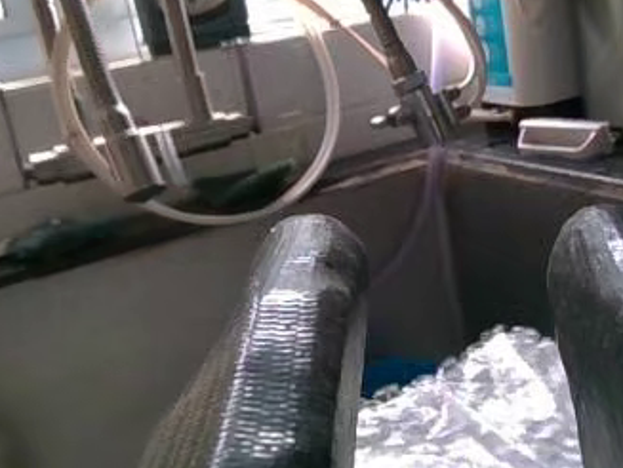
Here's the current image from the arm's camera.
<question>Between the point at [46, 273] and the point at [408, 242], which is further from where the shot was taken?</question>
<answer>The point at [408, 242] sits farther back.</answer>
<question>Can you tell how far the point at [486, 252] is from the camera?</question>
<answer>Depth: 653 millimeters.</answer>
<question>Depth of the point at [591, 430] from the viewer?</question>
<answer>It's about 86 millimeters away.</answer>
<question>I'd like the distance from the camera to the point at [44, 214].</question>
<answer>Its depth is about 627 millimeters.</answer>
